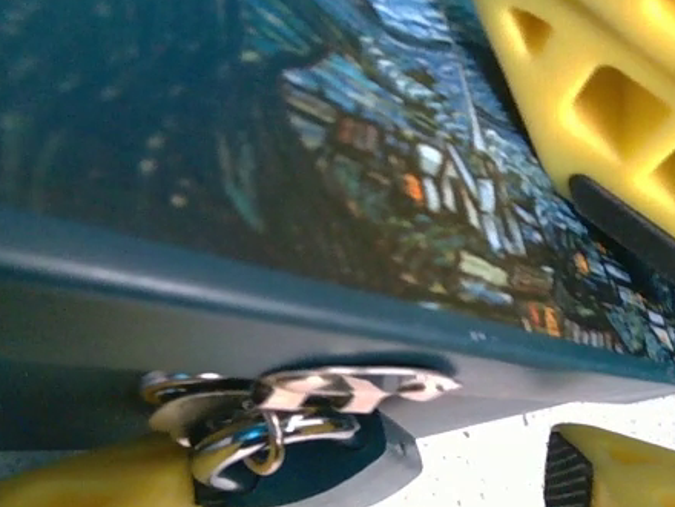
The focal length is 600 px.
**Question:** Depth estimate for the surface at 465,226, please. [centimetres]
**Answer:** roughly 6.1 cm

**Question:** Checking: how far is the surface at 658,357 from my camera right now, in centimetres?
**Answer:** roughly 8.1 cm

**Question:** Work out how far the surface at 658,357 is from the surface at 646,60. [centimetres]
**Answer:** roughly 4.3 cm

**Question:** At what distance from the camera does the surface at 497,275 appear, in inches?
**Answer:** roughly 2.4 in

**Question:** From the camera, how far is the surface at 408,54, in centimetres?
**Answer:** roughly 6.5 cm

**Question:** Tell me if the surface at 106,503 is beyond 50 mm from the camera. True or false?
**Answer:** true

